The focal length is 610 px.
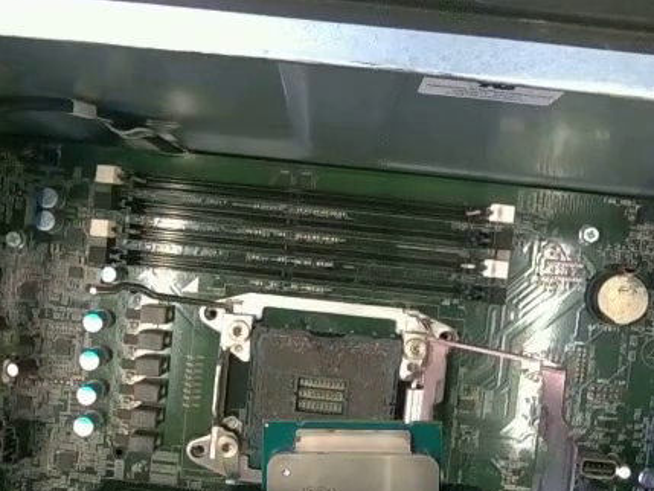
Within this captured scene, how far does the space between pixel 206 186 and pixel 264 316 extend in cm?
5.7

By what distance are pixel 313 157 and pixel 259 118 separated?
0.049 m

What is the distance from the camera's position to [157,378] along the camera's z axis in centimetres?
24.0

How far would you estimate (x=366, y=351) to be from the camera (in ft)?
0.781

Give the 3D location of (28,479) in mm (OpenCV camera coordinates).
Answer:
(-123, 96, 239)

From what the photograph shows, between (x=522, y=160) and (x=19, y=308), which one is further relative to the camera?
(x=19, y=308)

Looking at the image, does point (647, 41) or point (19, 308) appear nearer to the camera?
point (647, 41)

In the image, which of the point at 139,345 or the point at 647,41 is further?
the point at 139,345

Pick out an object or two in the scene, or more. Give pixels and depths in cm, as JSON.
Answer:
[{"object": "motherboard", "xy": [561, 285], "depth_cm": 24.3}]

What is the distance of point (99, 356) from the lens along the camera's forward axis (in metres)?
0.235

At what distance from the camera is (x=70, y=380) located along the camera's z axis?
24.1 centimetres

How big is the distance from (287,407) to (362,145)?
107 millimetres

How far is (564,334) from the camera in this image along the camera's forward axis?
0.796 ft

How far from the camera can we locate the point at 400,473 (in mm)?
148

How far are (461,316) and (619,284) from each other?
0.063 meters

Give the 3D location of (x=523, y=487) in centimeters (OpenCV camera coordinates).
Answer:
(8.0, 9.8, 24.1)

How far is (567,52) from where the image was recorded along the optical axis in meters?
0.094

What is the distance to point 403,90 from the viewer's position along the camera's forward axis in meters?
0.141
